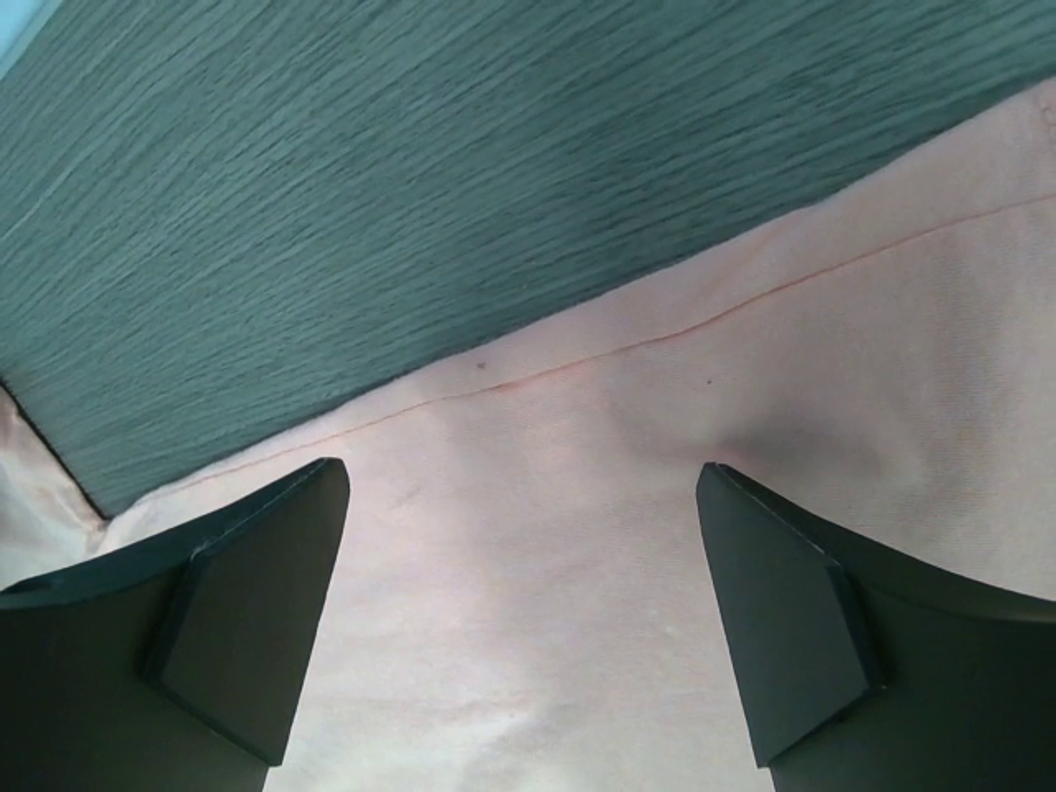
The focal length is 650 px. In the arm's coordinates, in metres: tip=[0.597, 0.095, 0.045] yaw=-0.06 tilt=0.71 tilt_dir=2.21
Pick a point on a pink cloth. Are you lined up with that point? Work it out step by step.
Pink cloth: pixel (522, 631)
Going straight down, the gripper lands at: (563, 437)
Gap right in the image ~ -0.014 m
Gap up in the image ~ -0.070 m
Image right, in the arm's axes = (cos(yaw), sin(yaw)) = (cos(-0.06), sin(-0.06)) = (0.998, -0.060)
Image up, in the arm's axes = (-sin(yaw), cos(yaw)) = (0.060, 0.998)
Move = gap right * image right + gap up * image up = -0.014 * (0.998, -0.060) + (-0.070) * (0.060, 0.998) = (-0.018, -0.069) m
Goal = tip + move = (0.597, 0.095) + (-0.018, -0.069) = (0.579, 0.026) m
Distance to move = sqrt((-0.018)**2 + (-0.069)**2) = 0.071 m
Lined up (within 0.02 m)? 0.071 >= 0.02, so no
